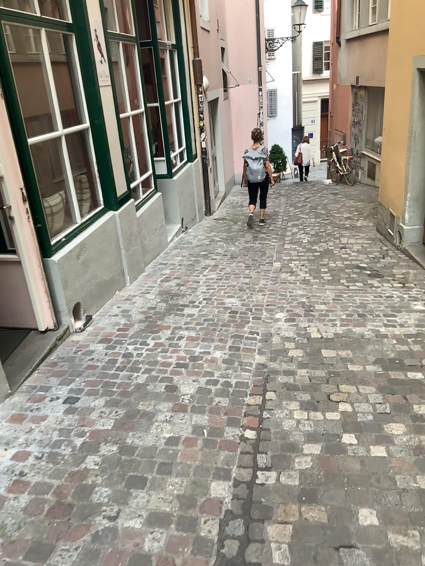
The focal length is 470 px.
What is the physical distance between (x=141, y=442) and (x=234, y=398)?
2.10ft

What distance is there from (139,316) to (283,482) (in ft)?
7.24

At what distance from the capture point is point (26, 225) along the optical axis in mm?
3236

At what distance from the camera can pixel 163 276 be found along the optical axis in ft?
16.4

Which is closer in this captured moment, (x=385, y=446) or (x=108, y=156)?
(x=385, y=446)

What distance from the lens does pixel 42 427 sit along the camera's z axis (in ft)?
8.20

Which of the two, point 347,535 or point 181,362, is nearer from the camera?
point 347,535

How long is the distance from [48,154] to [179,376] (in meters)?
2.52

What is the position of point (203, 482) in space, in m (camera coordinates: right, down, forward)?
(-0.04, 0.92, 2.10)

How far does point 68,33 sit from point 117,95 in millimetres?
772

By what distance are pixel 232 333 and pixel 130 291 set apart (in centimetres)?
135

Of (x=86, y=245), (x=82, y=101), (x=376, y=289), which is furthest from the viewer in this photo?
(x=376, y=289)

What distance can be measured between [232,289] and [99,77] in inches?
91.4

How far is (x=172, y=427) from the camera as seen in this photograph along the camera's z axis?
2.50 meters

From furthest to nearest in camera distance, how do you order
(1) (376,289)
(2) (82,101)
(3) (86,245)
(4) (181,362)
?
1. (1) (376,289)
2. (2) (82,101)
3. (3) (86,245)
4. (4) (181,362)

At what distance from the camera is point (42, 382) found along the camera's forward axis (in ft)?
9.65

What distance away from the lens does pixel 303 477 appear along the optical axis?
210 cm

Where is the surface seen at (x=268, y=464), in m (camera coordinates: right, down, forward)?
(0.26, 0.88, 2.20)

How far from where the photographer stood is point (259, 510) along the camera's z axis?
1927mm

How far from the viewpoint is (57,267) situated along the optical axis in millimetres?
3473

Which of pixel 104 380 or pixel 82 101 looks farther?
pixel 82 101

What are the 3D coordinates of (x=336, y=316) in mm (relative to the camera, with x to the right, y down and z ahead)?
(1034, 326, 3900)

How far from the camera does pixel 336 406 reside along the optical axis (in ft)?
8.59
